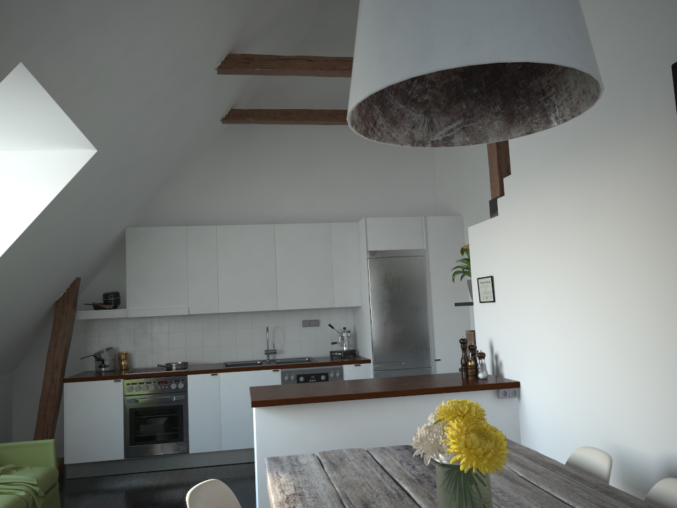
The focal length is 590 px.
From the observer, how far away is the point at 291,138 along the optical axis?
6.79 metres

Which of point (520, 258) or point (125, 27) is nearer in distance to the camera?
point (125, 27)

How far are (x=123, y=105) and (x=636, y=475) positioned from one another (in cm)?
361

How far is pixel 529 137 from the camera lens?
3.49 metres

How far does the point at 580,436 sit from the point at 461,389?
0.77 metres

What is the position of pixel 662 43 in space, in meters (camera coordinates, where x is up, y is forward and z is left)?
(0.85, 2.38, -1.32)

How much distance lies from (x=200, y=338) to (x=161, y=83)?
3.08m

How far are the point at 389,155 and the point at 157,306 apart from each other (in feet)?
10.3

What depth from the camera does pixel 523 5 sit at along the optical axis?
136cm

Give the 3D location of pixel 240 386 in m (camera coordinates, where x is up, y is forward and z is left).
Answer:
(-1.28, 5.68, 0.94)

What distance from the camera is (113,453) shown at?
5430mm

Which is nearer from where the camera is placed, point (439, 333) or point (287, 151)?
point (439, 333)

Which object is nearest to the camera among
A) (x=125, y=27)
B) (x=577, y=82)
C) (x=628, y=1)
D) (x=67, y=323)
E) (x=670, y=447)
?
(x=577, y=82)

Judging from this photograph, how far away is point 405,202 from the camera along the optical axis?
693 centimetres

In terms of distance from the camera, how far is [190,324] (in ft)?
20.9

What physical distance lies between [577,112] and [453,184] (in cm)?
479

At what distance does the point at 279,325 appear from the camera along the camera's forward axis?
654 centimetres

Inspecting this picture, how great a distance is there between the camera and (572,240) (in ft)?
10.1

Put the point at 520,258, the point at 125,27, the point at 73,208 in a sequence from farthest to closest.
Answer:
the point at 73,208
the point at 520,258
the point at 125,27

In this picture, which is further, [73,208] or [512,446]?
[73,208]

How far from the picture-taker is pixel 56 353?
18.2ft

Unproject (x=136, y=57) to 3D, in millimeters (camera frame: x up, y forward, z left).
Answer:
(1191, 3549, 1223)

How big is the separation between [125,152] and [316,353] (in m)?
3.14
